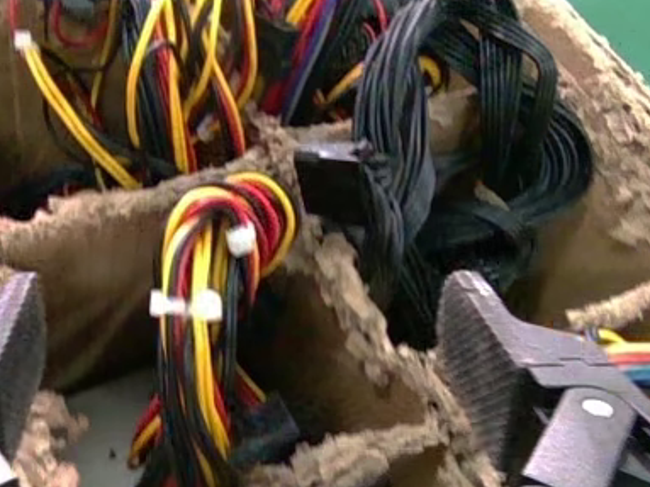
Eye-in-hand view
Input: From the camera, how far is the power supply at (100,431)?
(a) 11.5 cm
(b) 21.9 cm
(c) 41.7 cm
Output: b
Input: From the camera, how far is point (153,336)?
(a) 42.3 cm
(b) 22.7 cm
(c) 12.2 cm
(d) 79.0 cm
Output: b
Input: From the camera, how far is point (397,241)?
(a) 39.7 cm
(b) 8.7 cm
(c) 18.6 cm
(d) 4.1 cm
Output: c
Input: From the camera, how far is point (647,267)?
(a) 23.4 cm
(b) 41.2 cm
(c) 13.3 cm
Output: a
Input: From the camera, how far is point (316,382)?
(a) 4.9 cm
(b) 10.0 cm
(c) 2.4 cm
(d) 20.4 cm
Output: d
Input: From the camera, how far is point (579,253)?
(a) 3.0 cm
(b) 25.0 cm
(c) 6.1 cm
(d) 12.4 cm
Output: b
